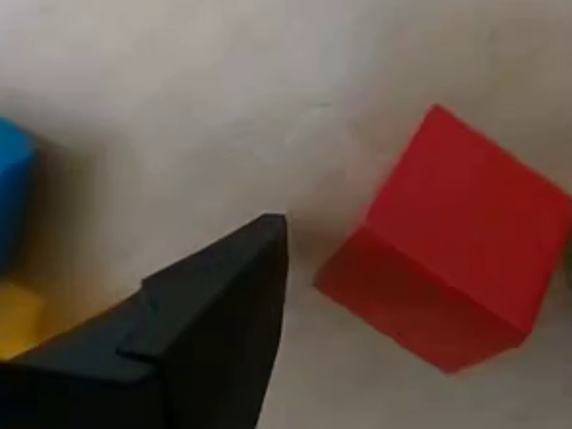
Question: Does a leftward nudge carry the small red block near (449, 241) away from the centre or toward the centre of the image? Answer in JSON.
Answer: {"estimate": "toward the centre"}

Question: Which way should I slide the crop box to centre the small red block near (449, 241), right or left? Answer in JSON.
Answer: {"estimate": "right"}

